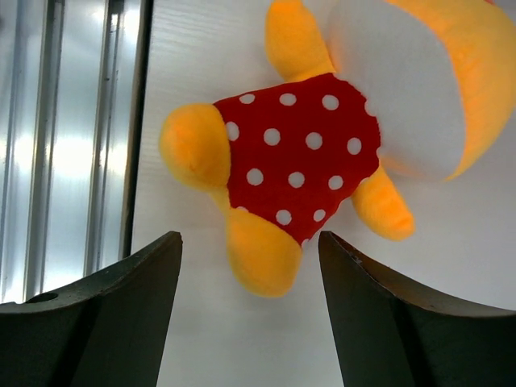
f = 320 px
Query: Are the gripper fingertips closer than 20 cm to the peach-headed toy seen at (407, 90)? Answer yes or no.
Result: yes
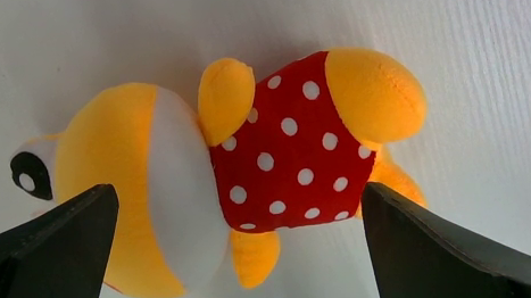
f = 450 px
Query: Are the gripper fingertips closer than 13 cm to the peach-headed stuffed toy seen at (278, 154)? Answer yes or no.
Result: yes
